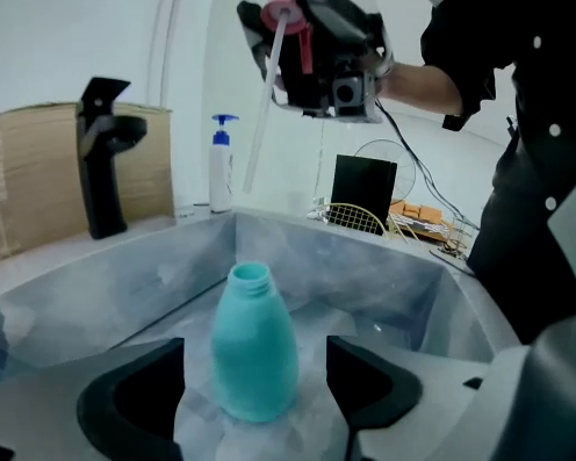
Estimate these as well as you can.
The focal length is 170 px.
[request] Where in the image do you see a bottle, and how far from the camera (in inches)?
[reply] (254, 346), 3.5 inches
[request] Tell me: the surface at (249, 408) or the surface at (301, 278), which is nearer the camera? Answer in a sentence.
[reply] The surface at (249, 408) is closest.
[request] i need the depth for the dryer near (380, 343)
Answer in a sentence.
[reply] I can't tell, because I don't see any dryer.
